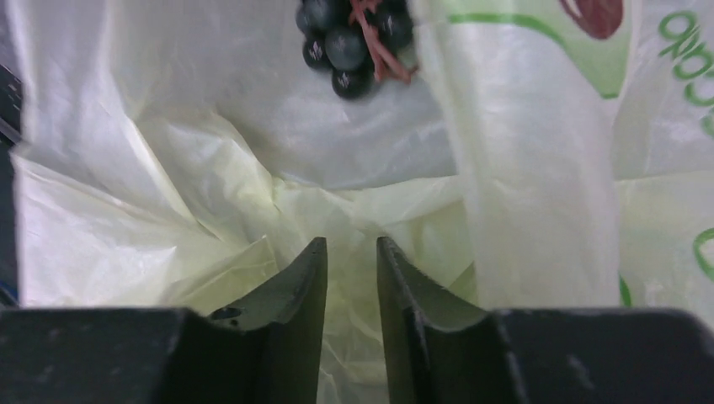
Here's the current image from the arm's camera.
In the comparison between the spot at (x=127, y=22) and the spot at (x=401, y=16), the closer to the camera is the spot at (x=401, y=16).
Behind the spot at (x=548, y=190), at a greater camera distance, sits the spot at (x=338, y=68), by 4cm.
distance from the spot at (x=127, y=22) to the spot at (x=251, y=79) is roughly 8cm
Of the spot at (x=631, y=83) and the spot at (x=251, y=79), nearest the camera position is the spot at (x=631, y=83).
